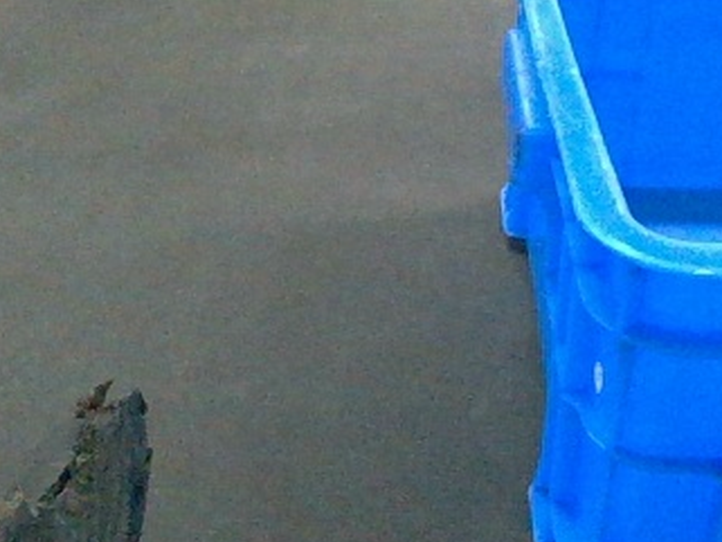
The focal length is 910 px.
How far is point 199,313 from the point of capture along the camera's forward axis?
1.579 ft

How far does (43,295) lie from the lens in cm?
50.2

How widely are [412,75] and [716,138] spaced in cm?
30.1

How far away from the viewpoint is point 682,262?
0.706 ft

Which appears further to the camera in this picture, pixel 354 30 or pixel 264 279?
pixel 354 30

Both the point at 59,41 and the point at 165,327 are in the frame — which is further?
the point at 59,41

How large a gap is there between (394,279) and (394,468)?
0.14 meters

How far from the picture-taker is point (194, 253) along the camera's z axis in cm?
53.2

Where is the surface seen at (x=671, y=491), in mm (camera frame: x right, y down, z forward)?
(93, 66, 268)

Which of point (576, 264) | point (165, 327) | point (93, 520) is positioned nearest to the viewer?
point (93, 520)

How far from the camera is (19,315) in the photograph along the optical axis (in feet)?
1.60

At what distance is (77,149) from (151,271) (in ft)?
0.59

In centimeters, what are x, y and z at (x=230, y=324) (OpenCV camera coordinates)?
(-6.6, 2.7, 47.2)

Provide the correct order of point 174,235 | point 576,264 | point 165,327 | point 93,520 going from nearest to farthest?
point 93,520 < point 576,264 < point 165,327 < point 174,235

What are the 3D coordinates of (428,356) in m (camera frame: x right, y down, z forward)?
(0.033, 0.041, 0.445)

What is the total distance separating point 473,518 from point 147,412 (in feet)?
0.51

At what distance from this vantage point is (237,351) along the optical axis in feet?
1.49

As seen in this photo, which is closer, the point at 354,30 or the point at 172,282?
the point at 172,282

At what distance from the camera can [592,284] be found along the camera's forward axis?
24.4 cm

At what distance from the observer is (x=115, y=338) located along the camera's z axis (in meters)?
0.47

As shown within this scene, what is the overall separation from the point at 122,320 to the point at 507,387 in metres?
0.20

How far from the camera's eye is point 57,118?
27.67 inches

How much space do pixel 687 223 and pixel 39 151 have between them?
442 mm
